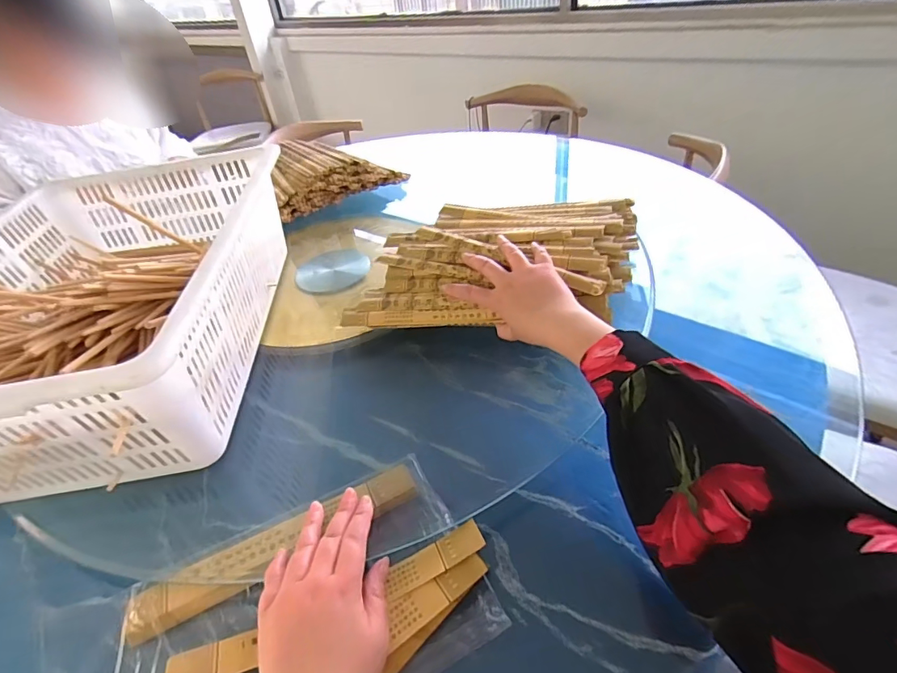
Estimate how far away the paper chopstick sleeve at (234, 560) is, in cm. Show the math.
Opposite edges: (124, 628), (413, 474)
Actual span ≈ 29.4 cm
Span in pixels = √((413 - 124)² + (628 - 474)²) = 327 px
Focal length ≈ 470 px
Distance = focal length · actual span / span in pixels = 470 · 29.4 / 327 = 42.3 cm
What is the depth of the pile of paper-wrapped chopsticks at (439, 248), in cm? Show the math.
Opposite edges: (377, 257), (637, 248)
Actual span ≈ 33.7 cm
Span in pixels = √((637 - 377)² + (257 - 248)²) = 260 px
Distance = focal length · actual span / span in pixels = 470 · 33.7 / 260 = 60.9 cm
